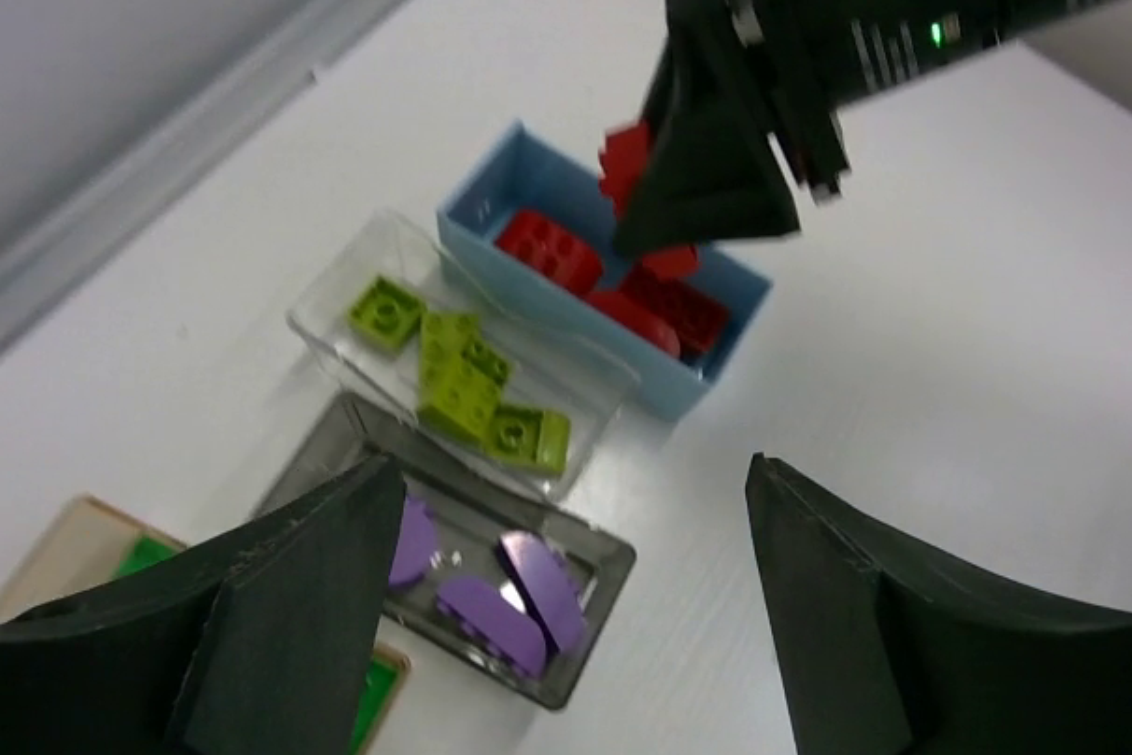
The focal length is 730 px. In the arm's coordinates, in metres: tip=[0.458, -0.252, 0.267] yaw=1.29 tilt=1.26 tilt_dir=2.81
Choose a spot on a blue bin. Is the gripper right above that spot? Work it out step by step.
Blue bin: pixel (525, 170)
Where the gripper would land: (527, 593)
Offset right in the picture ≈ -0.008 m
Offset up in the picture ≈ 0.236 m
Picture right, in the arm's axes = (cos(yaw), sin(yaw)) = (cos(1.29), sin(1.29)) = (0.277, 0.961)
Picture up, in the arm's axes = (-sin(yaw), cos(yaw)) = (-0.961, 0.277)
Move = offset right * picture right + offset up * picture up = -0.008 * (0.277, 0.961) + 0.236 * (-0.961, 0.277) = (-0.229, 0.058) m
New position = tip + move = (0.458, -0.252) + (-0.229, 0.058) = (0.229, -0.194) m
Length of the move = sqrt((-0.229)^2 + 0.058^2) = 0.236 m
Lined up (within 0.02 m)? 0.236 >= 0.02, so no
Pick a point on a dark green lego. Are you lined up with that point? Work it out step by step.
Dark green lego: pixel (387, 314)
Where the gripper would land: (527, 593)
Offset right in the picture ≈ -0.081 m
Offset up in the picture ≈ 0.151 m
Picture right, in the arm's axes = (cos(yaw), sin(yaw)) = (cos(1.29), sin(1.29)) = (0.277, 0.961)
Picture up, in the arm's axes = (-sin(yaw), cos(yaw)) = (-0.961, 0.277)
Move = offset right * picture right + offset up * picture up = -0.081 * (0.277, 0.961) + 0.151 * (-0.961, 0.277) = (-0.168, -0.036) m
New position = tip + move = (0.458, -0.252) + (-0.168, -0.036) = (0.290, -0.288) m
Length of the move = sqrt((-0.168)^2 + (-0.036)^2) = 0.172 m
Lined up (within 0.02 m)? 0.172 >= 0.02, so no
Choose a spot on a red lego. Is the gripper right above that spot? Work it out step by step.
Red lego: pixel (533, 240)
Where the gripper would land: (527, 593)
Offset right in the picture ≈ -0.002 m
Offset up in the picture ≈ 0.191 m
Picture right, in the arm's axes = (cos(yaw), sin(yaw)) = (cos(1.29), sin(1.29)) = (0.277, 0.961)
Picture up, in the arm's axes = (-sin(yaw), cos(yaw)) = (-0.961, 0.277)
Move = offset right * picture right + offset up * picture up = -0.002 * (0.277, 0.961) + 0.191 * (-0.961, 0.277) = (-0.184, 0.051) m
New position = tip + move = (0.458, -0.252) + (-0.184, 0.051) = (0.274, -0.201) m
Length of the move = sqrt((-0.184)^2 + 0.051^2) = 0.191 m
Lined up (within 0.02 m)? 0.191 >= 0.02, so no
